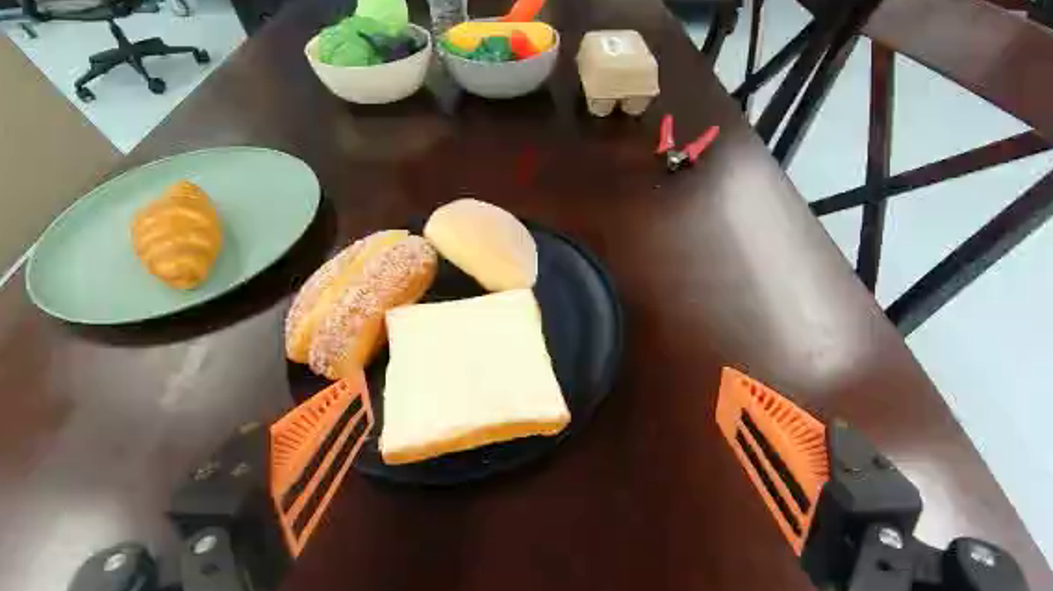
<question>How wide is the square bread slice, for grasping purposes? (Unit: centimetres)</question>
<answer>approximately 10.6 centimeters</answer>
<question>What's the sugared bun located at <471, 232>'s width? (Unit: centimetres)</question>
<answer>approximately 6.1 centimeters</answer>
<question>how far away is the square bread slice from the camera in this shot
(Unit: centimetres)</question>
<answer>approximately 28.4 centimeters</answer>
